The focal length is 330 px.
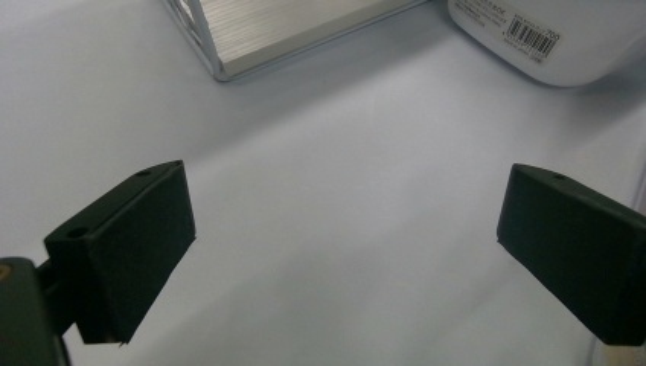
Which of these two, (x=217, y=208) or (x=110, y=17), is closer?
(x=217, y=208)

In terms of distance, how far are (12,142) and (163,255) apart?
0.525 feet

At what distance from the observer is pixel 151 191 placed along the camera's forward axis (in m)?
0.077

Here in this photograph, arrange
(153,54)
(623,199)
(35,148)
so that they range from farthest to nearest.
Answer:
(153,54) > (35,148) > (623,199)

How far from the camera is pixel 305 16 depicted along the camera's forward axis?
0.203 meters

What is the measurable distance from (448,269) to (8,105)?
250mm

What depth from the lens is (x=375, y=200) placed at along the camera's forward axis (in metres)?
0.151

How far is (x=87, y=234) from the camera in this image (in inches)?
2.38

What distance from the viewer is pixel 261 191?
0.155m

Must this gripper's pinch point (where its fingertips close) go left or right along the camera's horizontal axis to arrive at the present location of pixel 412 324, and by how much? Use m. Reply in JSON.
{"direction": "right", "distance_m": 0.023}

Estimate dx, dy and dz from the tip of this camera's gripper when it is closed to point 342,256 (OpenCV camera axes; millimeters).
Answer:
(-2, 29, 26)

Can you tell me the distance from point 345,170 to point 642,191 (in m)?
0.137

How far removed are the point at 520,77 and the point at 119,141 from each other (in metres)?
0.228

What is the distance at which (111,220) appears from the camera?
0.214 feet

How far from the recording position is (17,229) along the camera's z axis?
14.7cm

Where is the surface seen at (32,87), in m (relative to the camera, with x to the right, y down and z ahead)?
(-0.173, -0.057, 0.196)

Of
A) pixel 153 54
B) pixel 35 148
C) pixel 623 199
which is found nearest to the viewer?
pixel 623 199

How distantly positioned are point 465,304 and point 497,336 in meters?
0.015

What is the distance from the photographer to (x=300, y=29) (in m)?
0.196

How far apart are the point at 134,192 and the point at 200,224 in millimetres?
75

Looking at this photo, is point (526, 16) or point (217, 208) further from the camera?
point (526, 16)

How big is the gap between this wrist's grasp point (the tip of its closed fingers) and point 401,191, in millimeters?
50

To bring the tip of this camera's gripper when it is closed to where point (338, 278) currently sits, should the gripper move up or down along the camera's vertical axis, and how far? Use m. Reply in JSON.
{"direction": "down", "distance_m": 0.036}

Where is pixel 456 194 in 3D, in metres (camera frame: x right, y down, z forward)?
(0.061, 0.005, 0.152)

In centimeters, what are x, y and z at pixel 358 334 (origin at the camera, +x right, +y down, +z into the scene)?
(1.3, 5.6, 12.1)

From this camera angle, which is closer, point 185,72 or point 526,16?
point 526,16

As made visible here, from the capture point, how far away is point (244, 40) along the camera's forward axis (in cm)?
19.2
